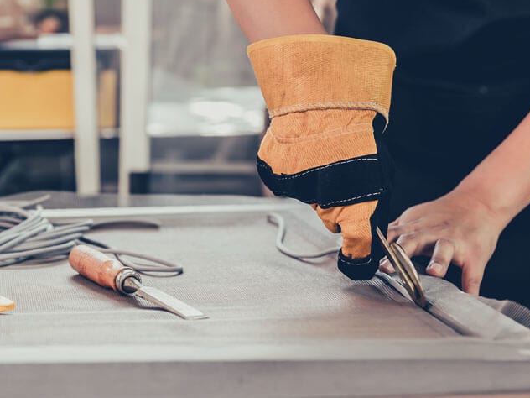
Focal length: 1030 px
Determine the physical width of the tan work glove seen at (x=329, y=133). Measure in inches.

Maybe 4 in.

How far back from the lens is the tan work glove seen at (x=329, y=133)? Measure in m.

It's roughly 0.87 m from the lens.

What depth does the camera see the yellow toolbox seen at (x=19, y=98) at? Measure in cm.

Somewhere near 268 cm.

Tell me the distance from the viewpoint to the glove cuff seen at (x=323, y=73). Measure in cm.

About 85 cm.

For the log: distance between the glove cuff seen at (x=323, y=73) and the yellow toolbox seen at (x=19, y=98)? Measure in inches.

77 in or so.

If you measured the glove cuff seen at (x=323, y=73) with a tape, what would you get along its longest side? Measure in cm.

About 12 cm, I think.

